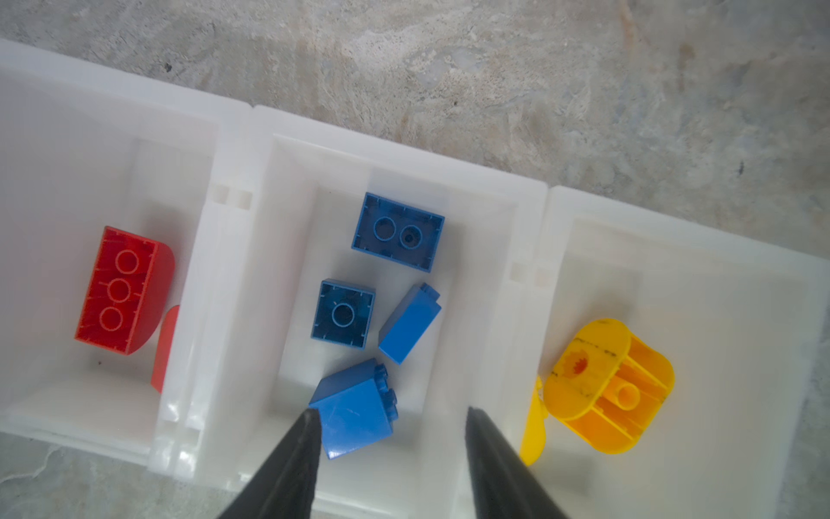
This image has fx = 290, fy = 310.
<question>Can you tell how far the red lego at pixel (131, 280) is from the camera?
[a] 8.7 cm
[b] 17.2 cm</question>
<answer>b</answer>
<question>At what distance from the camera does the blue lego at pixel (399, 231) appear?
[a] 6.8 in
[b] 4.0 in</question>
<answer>a</answer>
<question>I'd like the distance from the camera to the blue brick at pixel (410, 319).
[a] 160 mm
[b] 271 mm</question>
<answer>a</answer>
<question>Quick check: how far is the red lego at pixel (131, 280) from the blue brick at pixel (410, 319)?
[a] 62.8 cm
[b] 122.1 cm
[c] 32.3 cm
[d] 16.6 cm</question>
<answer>d</answer>
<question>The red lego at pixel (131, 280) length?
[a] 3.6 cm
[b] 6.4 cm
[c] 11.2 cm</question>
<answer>b</answer>
